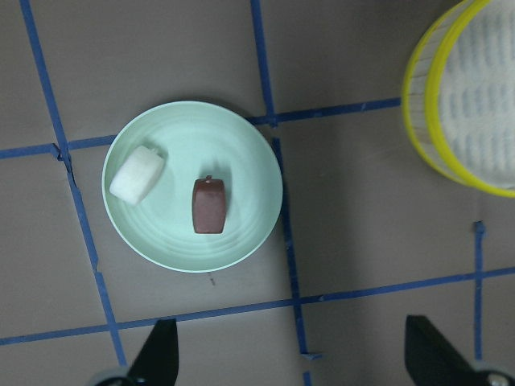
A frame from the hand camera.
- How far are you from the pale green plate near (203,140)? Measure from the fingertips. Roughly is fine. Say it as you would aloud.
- Three hundred one millimetres
